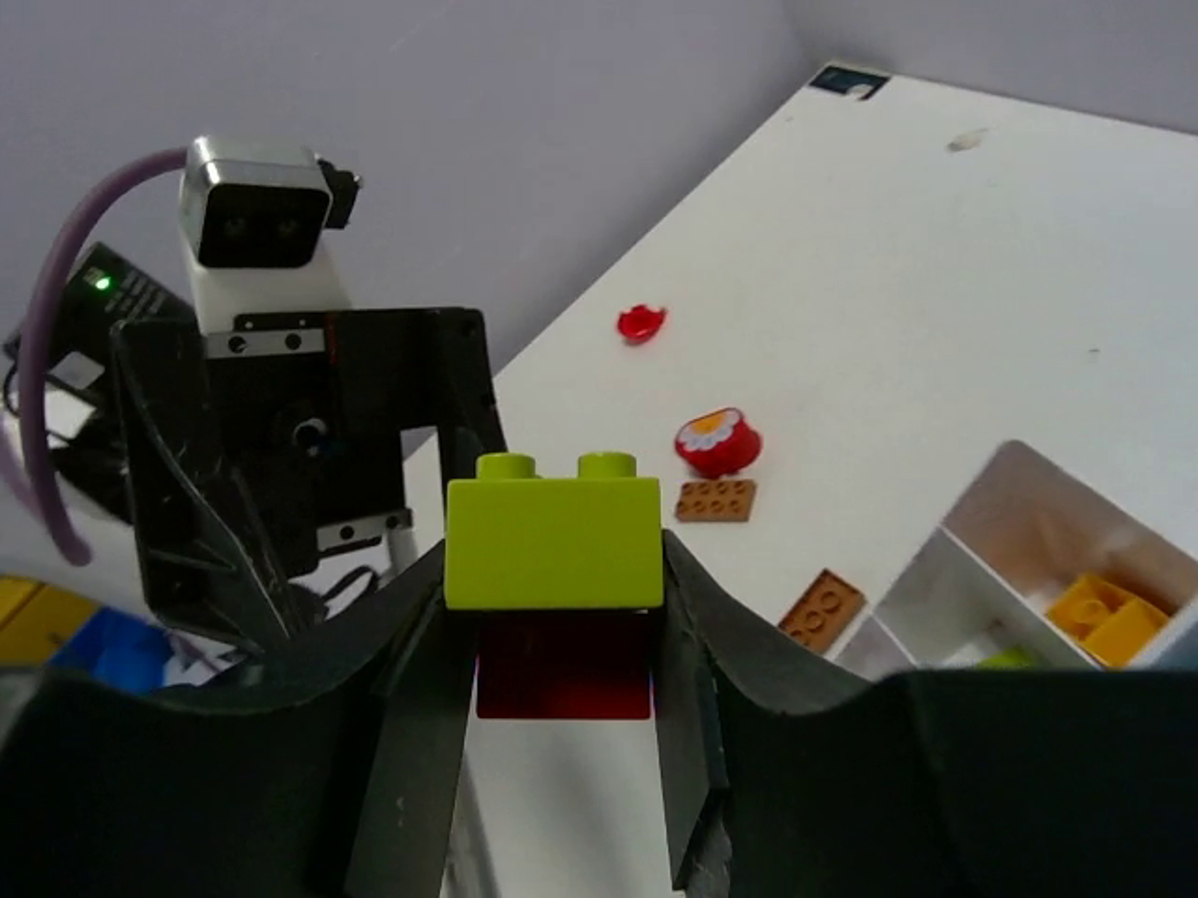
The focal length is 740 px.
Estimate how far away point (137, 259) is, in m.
0.72
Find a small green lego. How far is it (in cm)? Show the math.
Pixel: (534, 543)
Opposite edges: (446, 532), (659, 532)
Apparent span = 659 - 446 = 213 px
Actual span ≈ 3.1 cm
Depth = focal length · actual span / apparent span = 740 · 3.1 / 213 = 10.8 cm
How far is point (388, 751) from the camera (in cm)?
7.8
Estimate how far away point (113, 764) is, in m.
0.04
